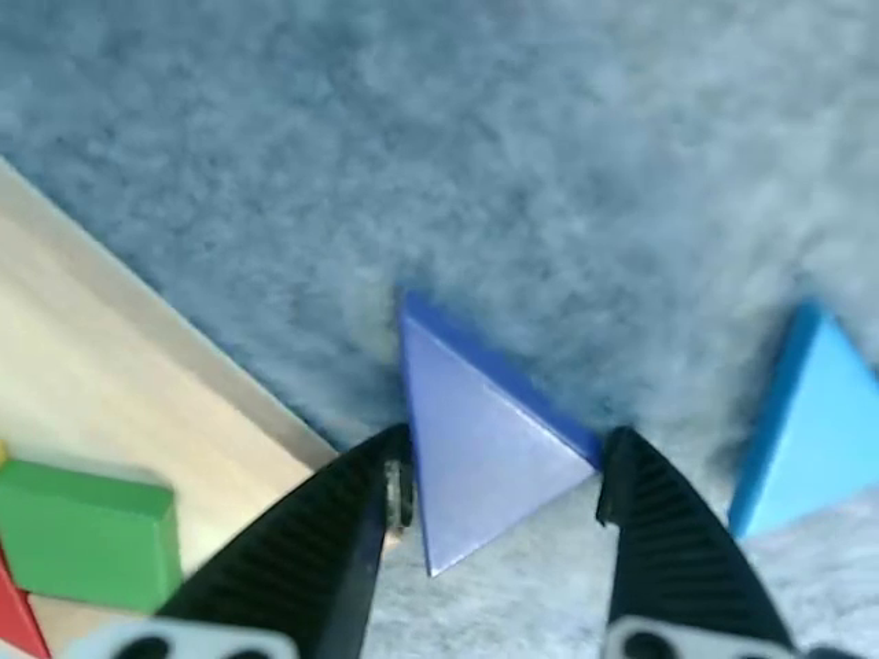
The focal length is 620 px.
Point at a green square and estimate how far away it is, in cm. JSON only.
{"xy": [89, 538], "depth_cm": 13.0}
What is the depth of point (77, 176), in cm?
9.6
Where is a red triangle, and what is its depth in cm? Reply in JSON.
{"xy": [17, 611], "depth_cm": 14.7}
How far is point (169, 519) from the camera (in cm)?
13.0
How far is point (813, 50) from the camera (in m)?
0.079
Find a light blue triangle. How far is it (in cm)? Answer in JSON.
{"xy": [813, 456], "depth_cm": 10.4}
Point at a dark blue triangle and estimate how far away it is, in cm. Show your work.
Location: (499, 453)
Edge pixels: (414, 434), (568, 417)
Size in the image = sqrt((568 - 414)^2 + (434 - 417)^2) = 155 px
Physical size: about 2.8 cm
Depth = focal length * physical size / size in the image = 620 * 2.8 / 155 = 11.2 cm
